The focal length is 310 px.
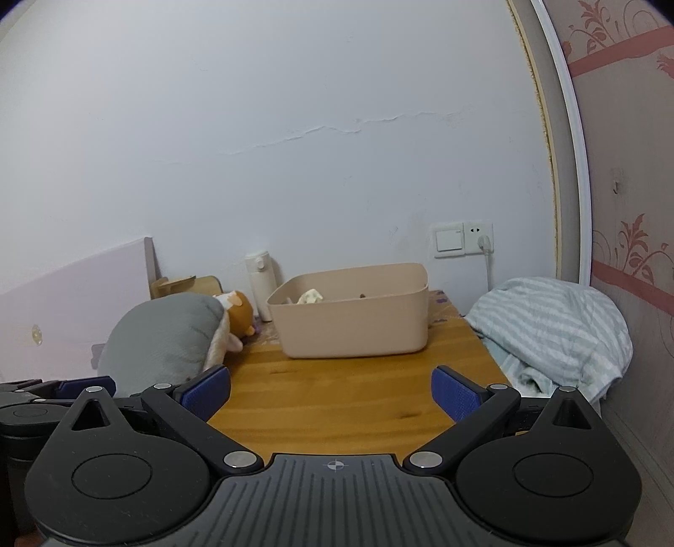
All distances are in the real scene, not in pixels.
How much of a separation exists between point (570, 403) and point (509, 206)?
84.4 centimetres

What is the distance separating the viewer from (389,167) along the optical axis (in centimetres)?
72.6

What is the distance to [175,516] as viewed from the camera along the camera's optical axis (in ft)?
0.124

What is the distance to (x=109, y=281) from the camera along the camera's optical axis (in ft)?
2.450

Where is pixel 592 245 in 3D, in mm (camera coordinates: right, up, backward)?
(690, 131, -626)

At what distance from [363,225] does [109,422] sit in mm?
755

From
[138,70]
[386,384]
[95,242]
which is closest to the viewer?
[386,384]

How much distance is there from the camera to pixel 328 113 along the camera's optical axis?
67.9 cm

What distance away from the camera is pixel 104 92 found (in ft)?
2.035

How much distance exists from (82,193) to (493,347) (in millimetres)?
1211

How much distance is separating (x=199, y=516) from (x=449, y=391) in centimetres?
10.1

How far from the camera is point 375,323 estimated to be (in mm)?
512

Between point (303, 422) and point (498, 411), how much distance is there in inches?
16.18

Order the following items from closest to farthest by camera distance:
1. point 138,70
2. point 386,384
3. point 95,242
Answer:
point 386,384 < point 138,70 < point 95,242

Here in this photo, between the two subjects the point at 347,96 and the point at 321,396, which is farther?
the point at 347,96

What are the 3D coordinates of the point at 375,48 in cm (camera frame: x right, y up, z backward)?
(10.5, 62.7, -61.6)

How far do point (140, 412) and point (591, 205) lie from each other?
36.80 inches

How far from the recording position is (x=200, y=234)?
0.778 metres

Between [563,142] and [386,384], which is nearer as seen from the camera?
[386,384]

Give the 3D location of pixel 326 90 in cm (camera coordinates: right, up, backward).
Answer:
(-1.7, 50.4, -65.9)

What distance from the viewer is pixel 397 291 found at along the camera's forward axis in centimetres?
68.9

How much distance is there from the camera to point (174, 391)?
3.54 inches

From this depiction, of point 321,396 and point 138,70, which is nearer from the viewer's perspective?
point 321,396
